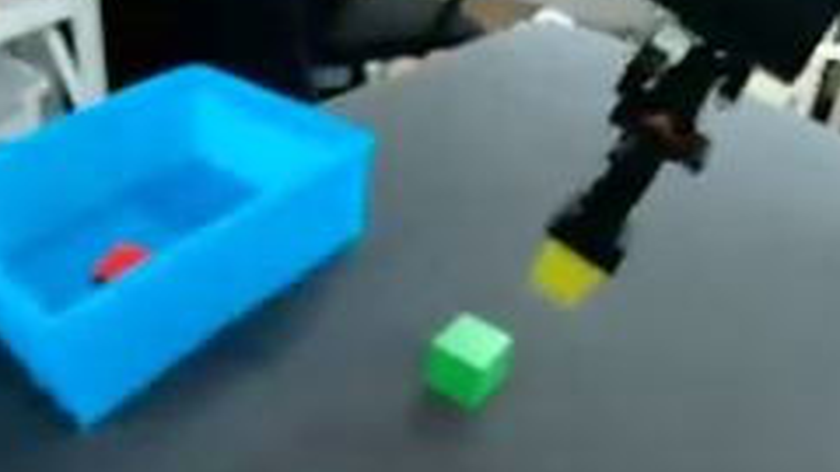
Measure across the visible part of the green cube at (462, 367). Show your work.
Physical size ≈ 4.4 cm
Endpoints: (445, 397), (490, 322)
Size in pixels = √((490 − 445)² + (397 − 322)²) = 87 px
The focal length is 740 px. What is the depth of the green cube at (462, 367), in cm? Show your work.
Depth = focal length × physical size ÷ size in pixels = 740 × 4.4 ÷ 87 = 37.4 cm
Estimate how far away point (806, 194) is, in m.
0.61
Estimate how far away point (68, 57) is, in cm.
145.4
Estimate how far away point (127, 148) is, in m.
0.46
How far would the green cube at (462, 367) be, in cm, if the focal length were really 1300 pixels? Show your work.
Depth = focal length × physical size ÷ size in pixels = 1300 × 4.4 ÷ 87 = 65.7 cm
